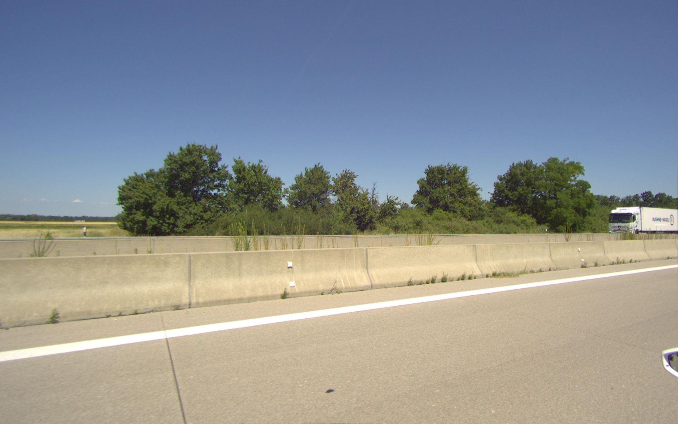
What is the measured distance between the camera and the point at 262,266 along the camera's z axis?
6301mm

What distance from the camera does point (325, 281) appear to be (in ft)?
22.5

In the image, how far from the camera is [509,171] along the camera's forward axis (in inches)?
2378

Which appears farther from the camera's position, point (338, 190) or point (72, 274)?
point (338, 190)

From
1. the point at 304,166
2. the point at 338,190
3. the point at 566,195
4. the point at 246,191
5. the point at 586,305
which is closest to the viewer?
the point at 586,305

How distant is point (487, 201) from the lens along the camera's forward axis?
62.2 metres

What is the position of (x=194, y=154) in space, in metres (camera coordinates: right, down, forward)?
(-12.55, -4.91, 29.69)

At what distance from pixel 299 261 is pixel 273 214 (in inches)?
1061

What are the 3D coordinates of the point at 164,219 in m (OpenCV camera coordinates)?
(-15.31, 0.45, 30.07)

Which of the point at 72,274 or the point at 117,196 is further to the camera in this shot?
the point at 117,196

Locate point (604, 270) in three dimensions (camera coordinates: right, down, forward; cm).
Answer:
(770, 158, 1018)

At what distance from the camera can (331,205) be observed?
34440mm

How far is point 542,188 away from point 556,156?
369 inches

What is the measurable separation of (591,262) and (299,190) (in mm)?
32495

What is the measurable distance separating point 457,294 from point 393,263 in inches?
64.5

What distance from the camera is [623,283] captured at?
8290 millimetres

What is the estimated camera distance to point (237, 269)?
6.07 m

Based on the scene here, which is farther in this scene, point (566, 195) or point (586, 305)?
point (566, 195)

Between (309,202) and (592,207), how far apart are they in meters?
59.2

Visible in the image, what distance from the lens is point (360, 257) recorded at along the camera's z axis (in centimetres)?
736

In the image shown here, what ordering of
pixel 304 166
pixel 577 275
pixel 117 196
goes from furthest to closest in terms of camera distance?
1. pixel 304 166
2. pixel 117 196
3. pixel 577 275

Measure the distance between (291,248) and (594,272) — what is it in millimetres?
8545

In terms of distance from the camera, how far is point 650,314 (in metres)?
5.57
